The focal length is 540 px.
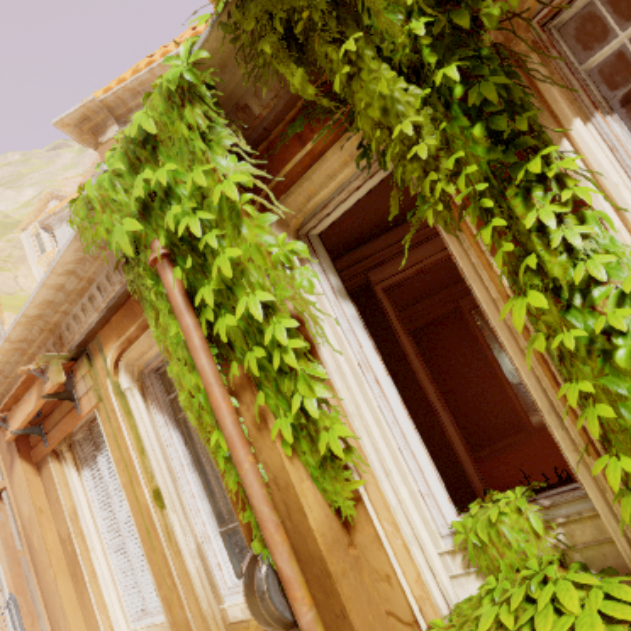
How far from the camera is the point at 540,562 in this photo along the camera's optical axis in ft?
11.3

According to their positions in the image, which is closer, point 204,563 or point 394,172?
point 394,172

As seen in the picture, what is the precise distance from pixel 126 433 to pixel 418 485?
3677 mm

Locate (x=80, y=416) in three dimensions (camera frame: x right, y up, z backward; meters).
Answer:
(-3.00, -1.29, -6.85)

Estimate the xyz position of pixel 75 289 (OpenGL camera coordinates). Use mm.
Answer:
(-2740, 298, -6119)

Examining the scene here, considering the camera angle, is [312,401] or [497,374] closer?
[312,401]

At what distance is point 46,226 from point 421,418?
2271 centimetres

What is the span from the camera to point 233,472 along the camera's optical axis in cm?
424

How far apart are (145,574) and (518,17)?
7024 millimetres

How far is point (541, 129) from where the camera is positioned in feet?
10.1

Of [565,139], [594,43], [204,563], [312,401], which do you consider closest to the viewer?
[565,139]

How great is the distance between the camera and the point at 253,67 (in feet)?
12.6

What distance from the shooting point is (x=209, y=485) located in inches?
239

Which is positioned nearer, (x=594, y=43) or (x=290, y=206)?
(x=290, y=206)

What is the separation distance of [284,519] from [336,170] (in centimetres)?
273

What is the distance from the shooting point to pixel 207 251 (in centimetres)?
427

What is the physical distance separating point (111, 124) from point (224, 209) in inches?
257

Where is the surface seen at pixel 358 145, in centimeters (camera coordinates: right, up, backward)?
(30, 120, -384)

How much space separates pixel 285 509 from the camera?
4178mm

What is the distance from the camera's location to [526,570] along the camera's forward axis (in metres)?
3.42

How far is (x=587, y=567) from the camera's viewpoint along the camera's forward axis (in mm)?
3250

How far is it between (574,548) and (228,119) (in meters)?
3.75

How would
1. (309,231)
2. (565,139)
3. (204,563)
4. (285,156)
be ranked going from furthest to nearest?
(204,563), (309,231), (285,156), (565,139)
